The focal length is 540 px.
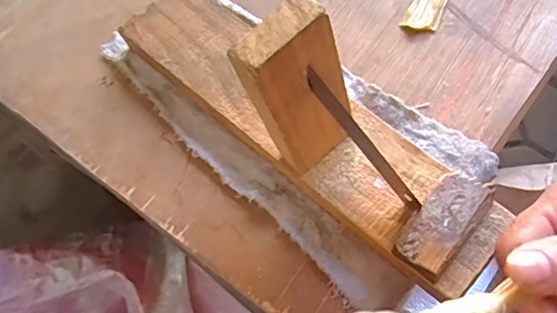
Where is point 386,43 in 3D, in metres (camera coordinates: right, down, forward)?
(0.076, -0.079, 0.366)

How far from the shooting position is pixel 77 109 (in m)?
0.386

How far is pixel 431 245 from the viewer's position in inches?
10.19

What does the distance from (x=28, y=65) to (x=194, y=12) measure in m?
0.126

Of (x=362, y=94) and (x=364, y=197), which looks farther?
(x=362, y=94)

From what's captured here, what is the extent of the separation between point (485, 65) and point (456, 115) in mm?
44

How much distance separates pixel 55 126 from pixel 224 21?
0.419 feet

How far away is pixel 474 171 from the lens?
304 millimetres

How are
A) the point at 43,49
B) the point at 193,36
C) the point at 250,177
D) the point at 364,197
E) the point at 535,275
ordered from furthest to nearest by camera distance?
the point at 43,49 > the point at 193,36 > the point at 250,177 > the point at 364,197 > the point at 535,275

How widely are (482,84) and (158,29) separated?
217 millimetres

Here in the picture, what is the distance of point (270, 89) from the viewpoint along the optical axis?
233mm

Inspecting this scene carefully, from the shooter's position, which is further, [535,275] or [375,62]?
[375,62]

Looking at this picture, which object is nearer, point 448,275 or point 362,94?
point 448,275

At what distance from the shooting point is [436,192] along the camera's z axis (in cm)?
27.0

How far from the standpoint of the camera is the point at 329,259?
0.972ft

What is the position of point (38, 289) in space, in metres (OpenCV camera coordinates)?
(-0.166, 0.095, 0.426)

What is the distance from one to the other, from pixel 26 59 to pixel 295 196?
226mm

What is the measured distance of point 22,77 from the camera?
1.339 feet

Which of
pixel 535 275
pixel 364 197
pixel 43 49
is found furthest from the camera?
pixel 43 49

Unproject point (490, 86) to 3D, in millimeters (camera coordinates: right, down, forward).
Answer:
(138, -46, 333)

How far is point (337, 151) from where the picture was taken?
305 mm

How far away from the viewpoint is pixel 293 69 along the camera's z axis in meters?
0.235

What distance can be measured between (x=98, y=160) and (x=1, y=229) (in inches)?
24.48
